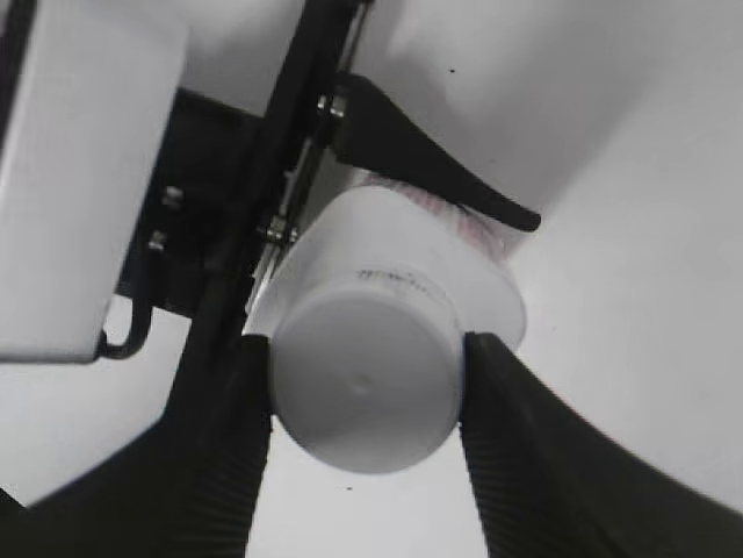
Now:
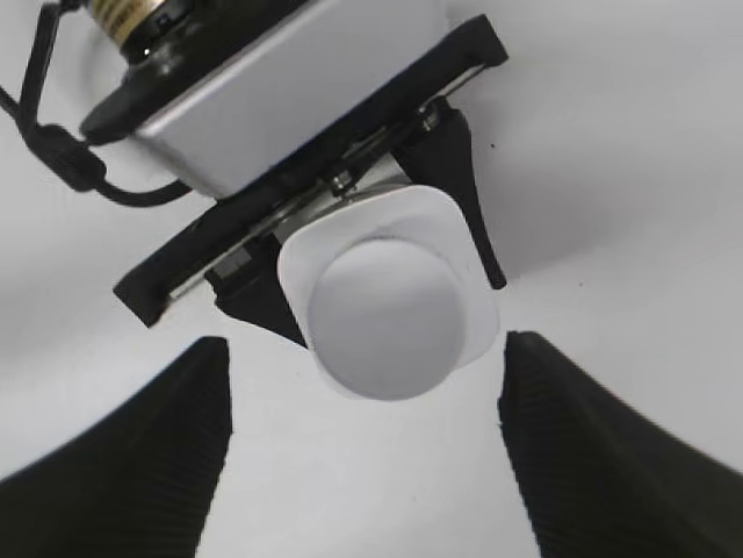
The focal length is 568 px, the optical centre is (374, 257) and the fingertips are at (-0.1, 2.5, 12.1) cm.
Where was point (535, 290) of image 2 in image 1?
[579, 204]
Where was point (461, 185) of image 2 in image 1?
[412, 151]
